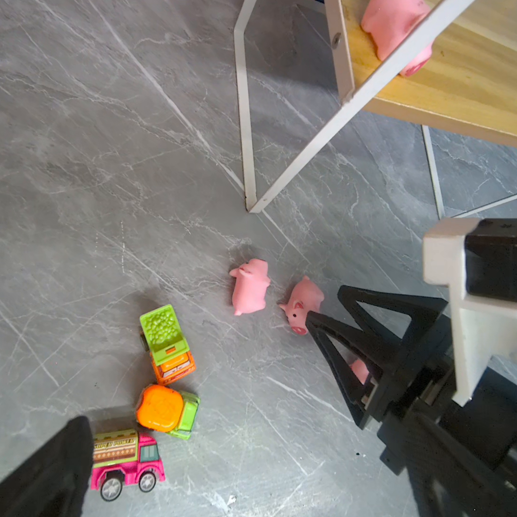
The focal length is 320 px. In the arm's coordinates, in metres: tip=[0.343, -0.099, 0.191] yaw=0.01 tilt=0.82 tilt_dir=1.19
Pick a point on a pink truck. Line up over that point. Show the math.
Pink truck: pixel (125, 451)
Where the gripper would land: (168, 386)
Error right in the image ~ -0.024 m
Error up in the image ~ -0.037 m
Image right, in the arm's axes = (cos(yaw), sin(yaw)) = (cos(0.01), sin(0.01)) = (1.000, 0.010)
Image up, in the arm's axes = (-sin(yaw), cos(yaw)) = (-0.010, 1.000)
Move = error right * image right + error up * image up = -0.024 * (1.000, 0.010) + (-0.037) * (-0.010, 1.000) = (-0.024, -0.037) m
Goal = tip + move = (0.343, -0.099) + (-0.024, -0.037) = (0.319, -0.136) m
Distance to move = sqrt((-0.024)**2 + (-0.037)**2) = 0.044 m
Lined up before moving (within 0.02 m)? 0.044 >= 0.02, so no
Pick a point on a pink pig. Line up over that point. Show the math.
Pink pig: pixel (308, 296)
Where the gripper would land: (168, 386)
Error right in the image ~ 0.121 m
Error up in the image ~ 0.067 m
Image right, in the arm's axes = (cos(yaw), sin(yaw)) = (cos(0.01), sin(0.01)) = (1.000, 0.010)
Image up, in the arm's axes = (-sin(yaw), cos(yaw)) = (-0.010, 1.000)
Move = error right * image right + error up * image up = 0.121 * (1.000, 0.010) + 0.067 * (-0.010, 1.000) = (0.120, 0.068) m
Goal = tip + move = (0.343, -0.099) + (0.120, 0.068) = (0.463, -0.031) m
Distance to move = sqrt(0.120**2 + 0.068**2) = 0.138 m
Lined up before moving (within 0.02 m)? 0.138 >= 0.02, so no
